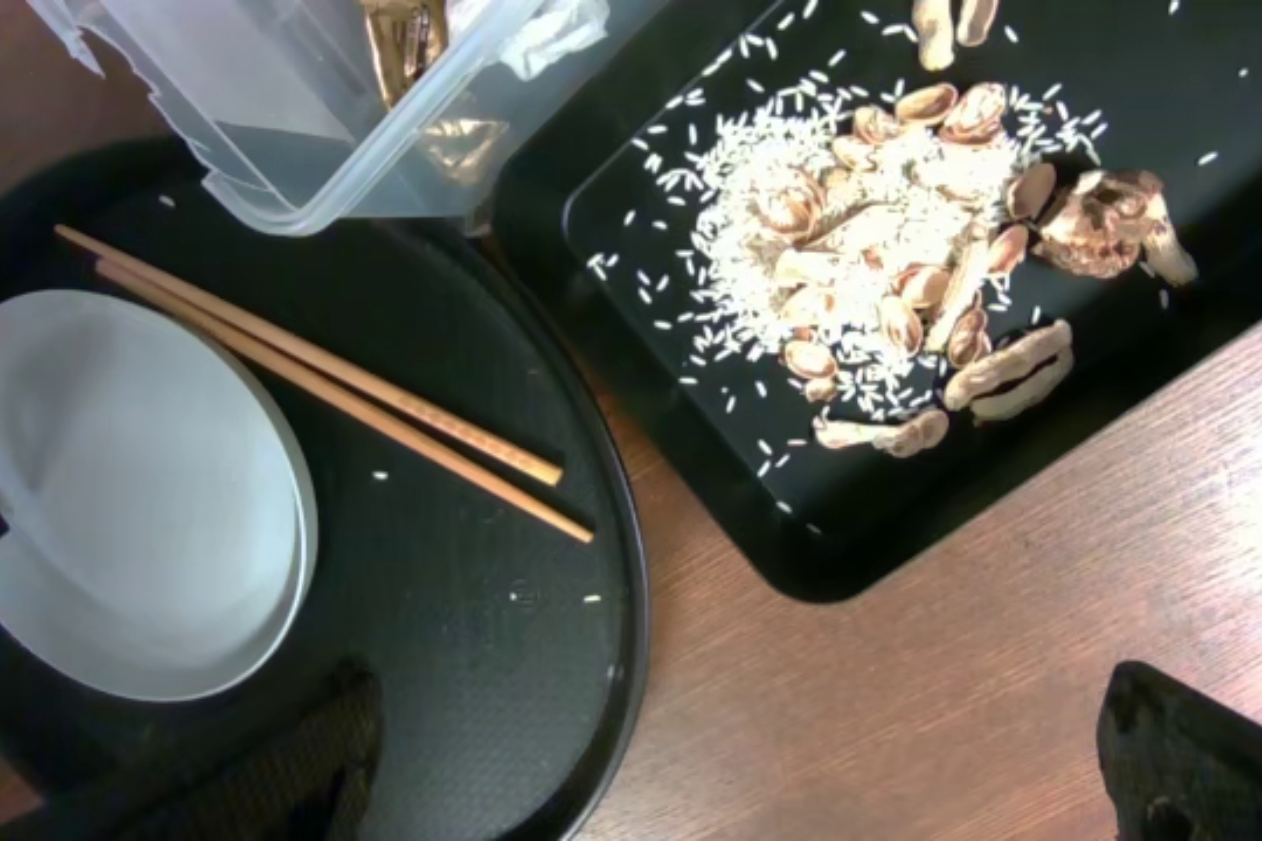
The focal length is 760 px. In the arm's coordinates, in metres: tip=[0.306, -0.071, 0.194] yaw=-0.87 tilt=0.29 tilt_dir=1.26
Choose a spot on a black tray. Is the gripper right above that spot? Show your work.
Black tray: pixel (449, 603)
Where the gripper would land: (822, 419)
Gap right in the image ≈ -0.161 m
Gap up in the image ≈ -0.090 m
Image right, in the arm's axes = (cos(yaw), sin(yaw)) = (cos(-0.87), sin(-0.87)) = (0.645, -0.764)
Image up, in the arm's axes = (-sin(yaw), cos(yaw)) = (0.764, 0.645)
Move = gap right × image right + gap up × image up = -0.161 × (0.645, -0.764) + (-0.090) × (0.764, 0.645) = (-0.173, 0.065) m
Goal = tip + move = (0.306, -0.071) + (-0.173, 0.065) = (0.133, -0.006) m
Length of the move = √((-0.173)² + 0.065²) = 0.185 m
Lined up (within 0.02 m)? 0.185 ≥ 0.02, so no
